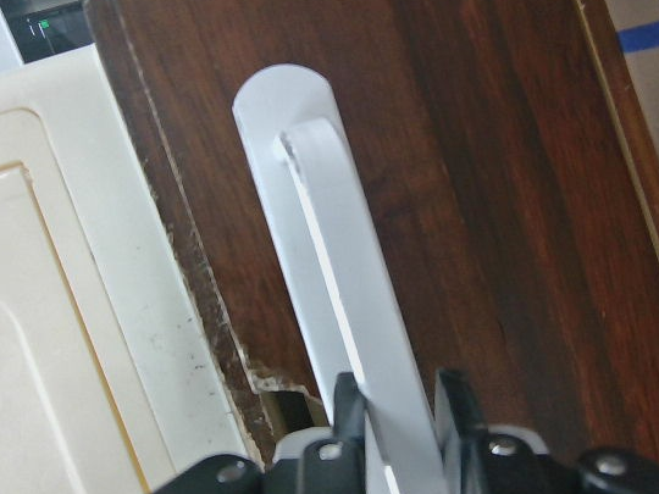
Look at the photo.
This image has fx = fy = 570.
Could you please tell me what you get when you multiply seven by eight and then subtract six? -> Seven times eight is 56, and subtracting six leaves 50.
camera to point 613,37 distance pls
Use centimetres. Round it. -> About 24 cm.
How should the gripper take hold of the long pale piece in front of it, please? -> Grip across its narrow width
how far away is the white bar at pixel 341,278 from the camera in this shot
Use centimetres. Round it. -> About 14 cm.
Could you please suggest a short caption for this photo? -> Gripper reaching a door handle
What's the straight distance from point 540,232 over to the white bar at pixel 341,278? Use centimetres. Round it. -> About 13 cm.
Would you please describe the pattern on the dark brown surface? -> It has a wood grain with darker streaks running along it.
